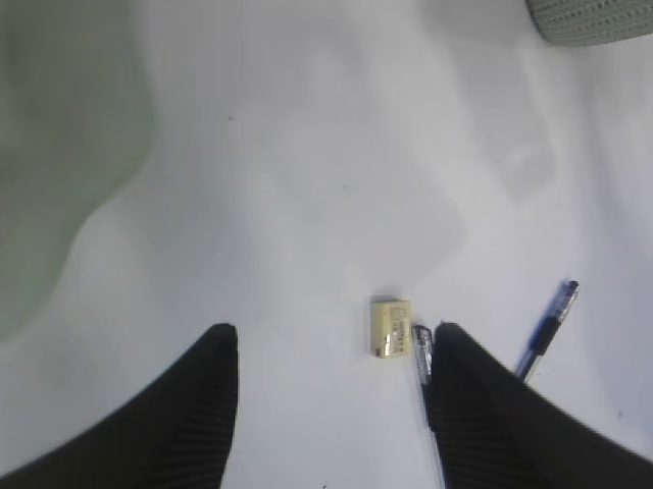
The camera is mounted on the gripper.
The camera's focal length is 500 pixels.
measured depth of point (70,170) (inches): 8.5
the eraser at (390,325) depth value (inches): 11.7
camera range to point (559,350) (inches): 15.9
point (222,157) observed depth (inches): 10.0
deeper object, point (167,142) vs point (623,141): point (623,141)
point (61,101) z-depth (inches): 8.4
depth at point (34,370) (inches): 8.2
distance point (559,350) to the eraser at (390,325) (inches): 7.3
